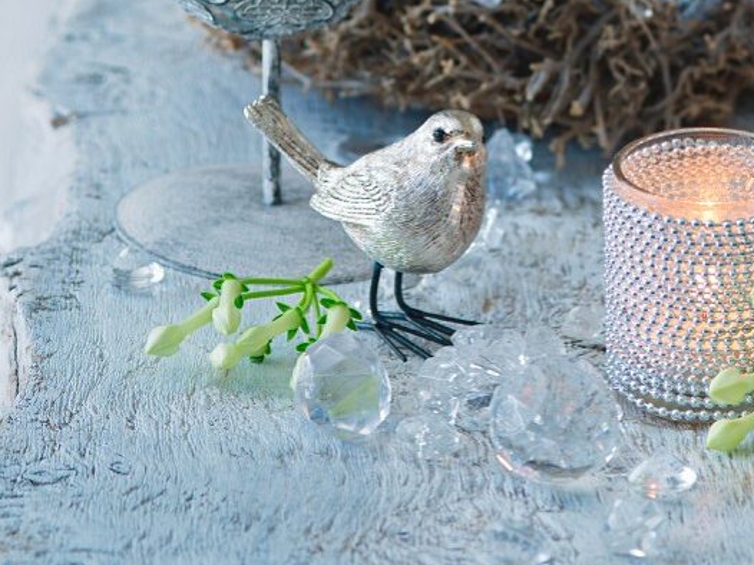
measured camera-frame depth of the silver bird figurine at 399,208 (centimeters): 103.9
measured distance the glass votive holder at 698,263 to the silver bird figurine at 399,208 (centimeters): 10.4
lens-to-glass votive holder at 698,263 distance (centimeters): 101.1
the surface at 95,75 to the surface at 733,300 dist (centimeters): 37.3
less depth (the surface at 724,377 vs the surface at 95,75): surface at 724,377
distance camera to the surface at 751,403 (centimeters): 102.9
